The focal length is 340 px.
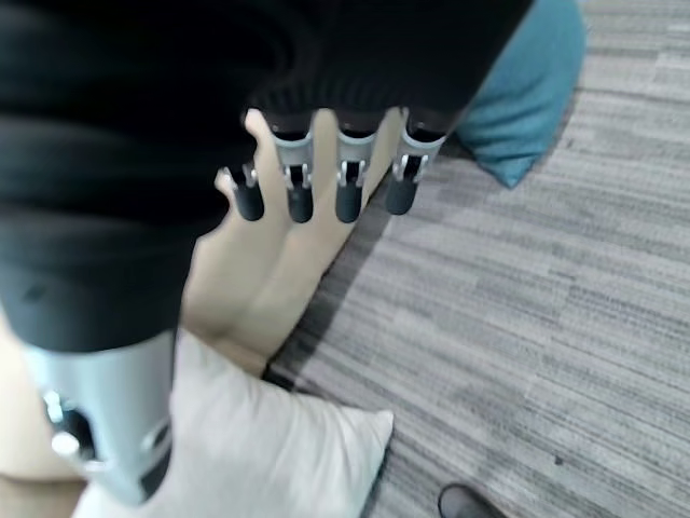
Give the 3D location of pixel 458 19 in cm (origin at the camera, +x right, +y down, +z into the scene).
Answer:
(2.3, -4.5, 6.0)

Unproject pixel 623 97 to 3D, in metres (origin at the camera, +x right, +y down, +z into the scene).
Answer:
(0.565, -0.341, 0.648)

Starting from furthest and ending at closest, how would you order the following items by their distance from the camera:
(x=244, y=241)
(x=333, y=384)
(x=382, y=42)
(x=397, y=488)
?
(x=333, y=384)
(x=397, y=488)
(x=244, y=241)
(x=382, y=42)

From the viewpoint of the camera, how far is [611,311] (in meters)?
0.523

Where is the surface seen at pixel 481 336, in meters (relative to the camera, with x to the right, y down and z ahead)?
(0.259, 0.103, 0.581)

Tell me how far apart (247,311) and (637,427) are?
0.563 metres

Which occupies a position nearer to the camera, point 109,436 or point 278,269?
point 109,436

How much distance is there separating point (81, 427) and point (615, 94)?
92.7cm

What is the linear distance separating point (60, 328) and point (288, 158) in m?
0.110

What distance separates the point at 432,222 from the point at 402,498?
1.623 ft

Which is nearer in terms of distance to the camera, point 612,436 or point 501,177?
point 612,436

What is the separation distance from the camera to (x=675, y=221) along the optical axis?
1.752ft

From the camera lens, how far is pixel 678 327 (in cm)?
48.0

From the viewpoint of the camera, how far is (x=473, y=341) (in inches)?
22.92

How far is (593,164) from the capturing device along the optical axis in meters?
0.622

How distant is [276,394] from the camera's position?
1.425 ft

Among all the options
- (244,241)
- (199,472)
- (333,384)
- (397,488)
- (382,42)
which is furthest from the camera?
(333,384)

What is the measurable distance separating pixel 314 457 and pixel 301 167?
1.275ft

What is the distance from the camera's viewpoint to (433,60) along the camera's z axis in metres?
0.067

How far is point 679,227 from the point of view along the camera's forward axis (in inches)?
20.81

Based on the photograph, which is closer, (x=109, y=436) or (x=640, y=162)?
(x=109, y=436)

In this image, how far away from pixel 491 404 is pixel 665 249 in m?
0.361

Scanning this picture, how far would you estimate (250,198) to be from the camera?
0.157 m
